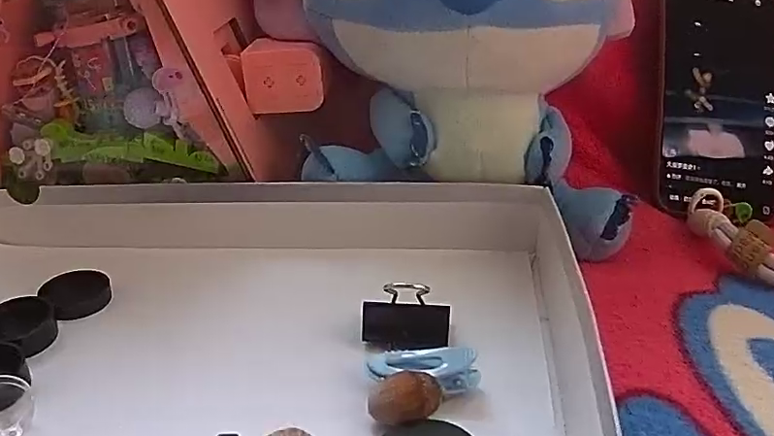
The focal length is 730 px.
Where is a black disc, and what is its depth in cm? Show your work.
Pixel: (77, 294)
Edge pixels: (50, 304), (109, 281)
Size in pixels = sqrt((109 - 50)^2 + (304 - 281)^2) = 63 px
Real size ≈ 2.8 cm
Depth = focal length * real size / size in pixels = 730 * 2.8 / 63 = 32.4 cm
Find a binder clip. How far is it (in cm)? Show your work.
Pixel: (389, 324)
Edge pixels: (362, 315), (449, 315)
Size in pixels = 449 - 362 = 87 px
Real size ≈ 3.3 cm
Depth = focal length * real size / size in pixels = 730 * 3.3 / 87 = 27.7 cm
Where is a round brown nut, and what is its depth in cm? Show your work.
Pixel: (410, 395)
Edge pixels: (368, 404), (441, 390)
Size in pixels = sqrt((441 - 368)^2 + (404 - 390)^2) = 74 px
Real size ≈ 2.4 cm
Depth = focal length * real size / size in pixels = 730 * 2.4 / 74 = 23.7 cm
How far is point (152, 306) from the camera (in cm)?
31.1
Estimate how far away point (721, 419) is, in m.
0.22
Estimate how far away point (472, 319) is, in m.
0.28
